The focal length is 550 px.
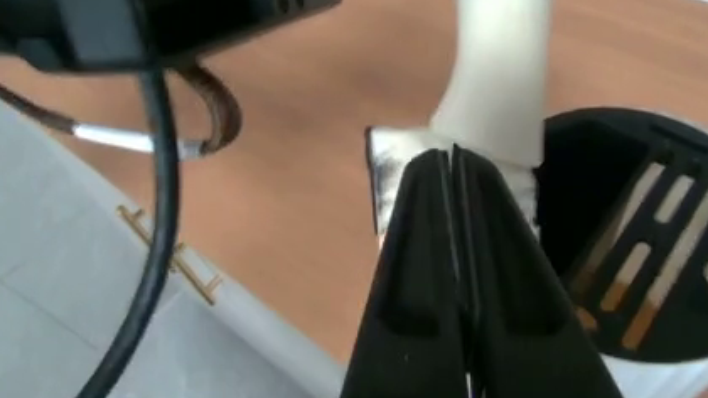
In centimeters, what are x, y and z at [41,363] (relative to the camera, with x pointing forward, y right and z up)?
(117.9, -62.3, -33.0)

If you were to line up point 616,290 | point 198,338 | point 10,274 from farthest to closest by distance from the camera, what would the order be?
point 198,338
point 10,274
point 616,290

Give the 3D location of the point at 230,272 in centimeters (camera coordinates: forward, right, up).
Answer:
(52.1, -11.2, -6.7)

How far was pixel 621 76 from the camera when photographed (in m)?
0.591

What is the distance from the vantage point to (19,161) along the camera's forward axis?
0.958 meters

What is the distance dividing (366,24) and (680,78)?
0.392m

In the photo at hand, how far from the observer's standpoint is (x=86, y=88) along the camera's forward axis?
2.362ft

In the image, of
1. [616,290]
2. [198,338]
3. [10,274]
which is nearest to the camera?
[616,290]

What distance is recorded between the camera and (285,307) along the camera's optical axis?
0.488m

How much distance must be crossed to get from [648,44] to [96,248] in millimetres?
1046

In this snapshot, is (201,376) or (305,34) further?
(201,376)

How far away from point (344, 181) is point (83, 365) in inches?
38.42

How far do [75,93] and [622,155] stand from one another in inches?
26.26

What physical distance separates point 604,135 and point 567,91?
12.92 inches

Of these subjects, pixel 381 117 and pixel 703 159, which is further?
pixel 381 117

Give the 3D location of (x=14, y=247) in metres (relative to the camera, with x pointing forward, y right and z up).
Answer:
(1.024, -0.589, -0.083)

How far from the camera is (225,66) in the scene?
717 mm

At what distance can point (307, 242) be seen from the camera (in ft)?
1.724

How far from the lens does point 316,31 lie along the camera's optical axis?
2.413 feet

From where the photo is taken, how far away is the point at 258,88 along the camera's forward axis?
68.2 centimetres

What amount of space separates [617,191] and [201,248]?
15.40 inches

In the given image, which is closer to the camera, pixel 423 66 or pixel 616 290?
pixel 616 290

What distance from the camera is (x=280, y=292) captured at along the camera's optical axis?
1.634 ft
